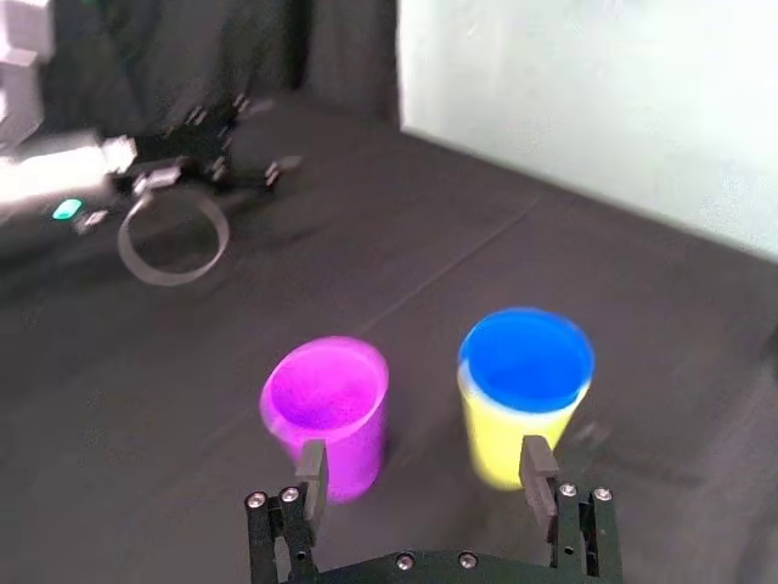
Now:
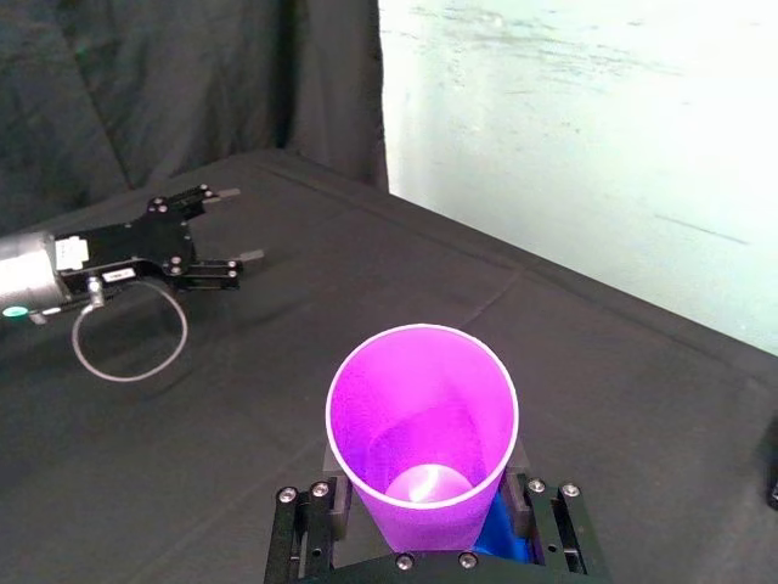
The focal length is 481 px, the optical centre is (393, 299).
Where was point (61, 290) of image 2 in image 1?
[110, 189]
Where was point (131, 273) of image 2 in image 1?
[177, 173]
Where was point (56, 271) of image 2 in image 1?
[106, 170]
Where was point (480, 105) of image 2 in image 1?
[496, 46]
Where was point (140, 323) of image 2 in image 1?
[173, 241]
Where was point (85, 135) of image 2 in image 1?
[104, 69]
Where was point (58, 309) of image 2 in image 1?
[106, 212]
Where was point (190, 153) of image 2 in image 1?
[206, 93]
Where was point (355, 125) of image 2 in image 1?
[370, 68]
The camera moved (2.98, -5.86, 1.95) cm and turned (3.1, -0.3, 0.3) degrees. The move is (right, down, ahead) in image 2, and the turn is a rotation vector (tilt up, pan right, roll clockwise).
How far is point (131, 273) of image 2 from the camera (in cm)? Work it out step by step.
In image 1: (177, 173)
Lens distortion: small
Without the rotation = (177, 173) rotated by (-3.1, 0.3, -0.3) degrees = (182, 202)
Shift in y = 202 − 273 = -71 px
Pixels from centre = 202 − 299 = -97 px
Depth = (focal length × move down − pixels from centre × move ahead) ÷ shift = (481 × (-5.86) − (-97) × 1.95) ÷ (-71) = (-2818.66 − (-189.15)) ÷ (-71) = -2629.51 ÷ (-71) = 37.0 cm
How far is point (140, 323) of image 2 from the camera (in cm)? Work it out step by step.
In image 1: (173, 241)
Lens distortion: small
Without the rotation = (173, 241) rotated by (-3.1, 0.3, -0.3) degrees = (177, 268)
Shift in y = 268 − 323 = -55 px
Pixels from centre = 268 − 299 = -31 px
Depth = (focal length × move down − pixels from centre × move ahead) ÷ shift = (481 × (-5.86) − (-31) × 1.95) ÷ (-55) = (-2818.66 − (-60.45)) ÷ (-55) = -2758.21 ÷ (-55) = 50.1 cm
